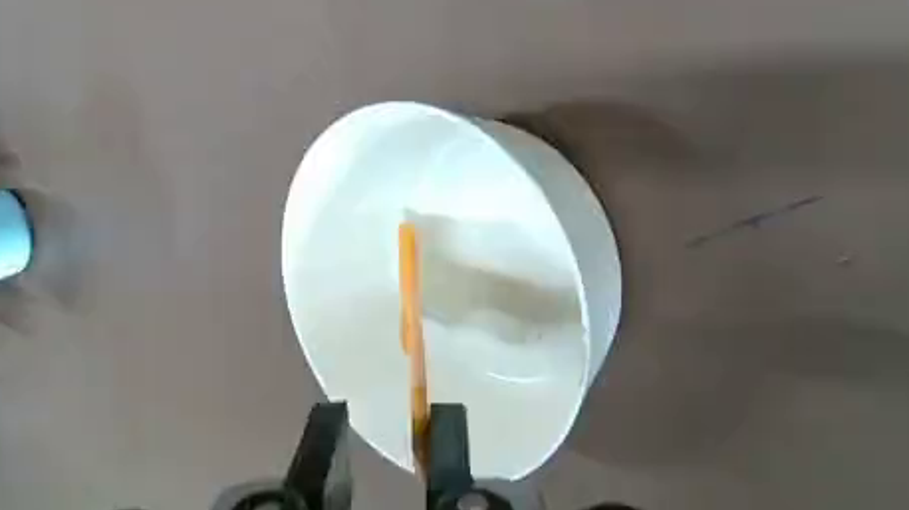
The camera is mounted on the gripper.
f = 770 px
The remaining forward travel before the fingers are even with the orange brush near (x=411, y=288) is 90 mm.
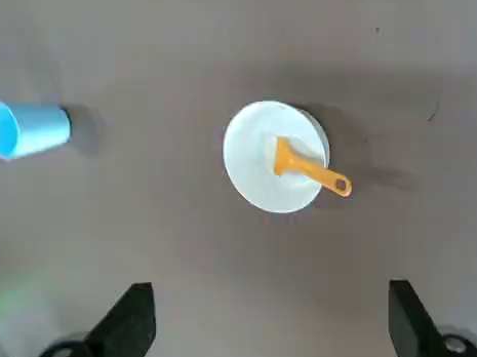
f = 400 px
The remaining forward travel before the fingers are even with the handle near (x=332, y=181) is 222 mm.
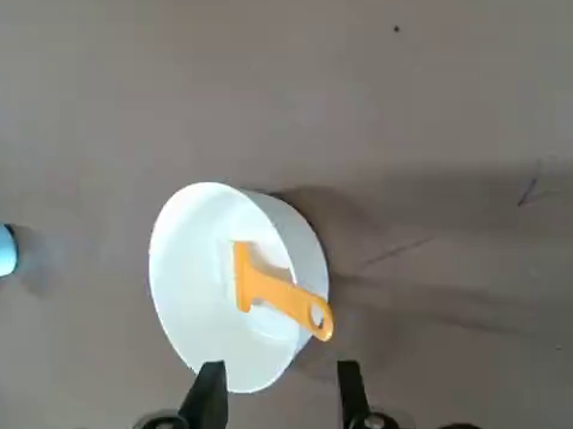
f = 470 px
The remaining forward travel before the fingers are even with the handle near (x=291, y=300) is 71 mm.
